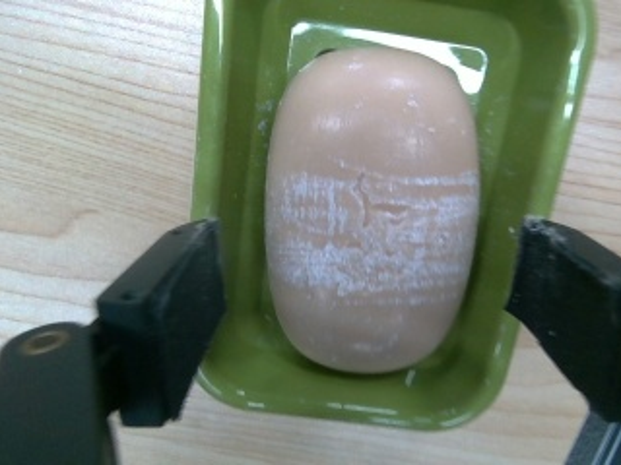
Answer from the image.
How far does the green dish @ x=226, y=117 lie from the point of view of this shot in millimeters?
It's 104 mm away.
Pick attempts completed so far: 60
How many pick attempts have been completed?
60 pick attempts
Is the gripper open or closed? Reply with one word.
Open
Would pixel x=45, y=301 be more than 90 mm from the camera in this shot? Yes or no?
Yes
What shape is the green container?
It is a rectangle with rounded corners.
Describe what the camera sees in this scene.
A smooth, pinkish-tan object that looks like a bar of soap sits in a green tray on a light wood-grain surface. There are whitish streaks across its middle. Dark gripper fingers come in from the left and right sides of the view.
